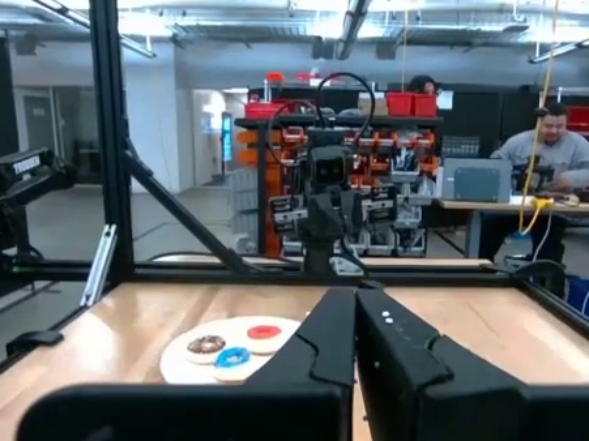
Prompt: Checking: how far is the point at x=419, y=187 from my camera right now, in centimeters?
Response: Roughly 226.8 cm.

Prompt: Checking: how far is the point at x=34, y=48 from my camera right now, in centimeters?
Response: Roughly 486.7 cm.

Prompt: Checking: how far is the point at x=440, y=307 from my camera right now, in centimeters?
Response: Roughly 66.4 cm.

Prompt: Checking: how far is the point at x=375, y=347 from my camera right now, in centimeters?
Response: Roughly 7.7 cm.

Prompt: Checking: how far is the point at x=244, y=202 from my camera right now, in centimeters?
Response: Roughly 279.0 cm.

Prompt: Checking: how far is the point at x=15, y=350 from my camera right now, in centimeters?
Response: Roughly 54.0 cm.

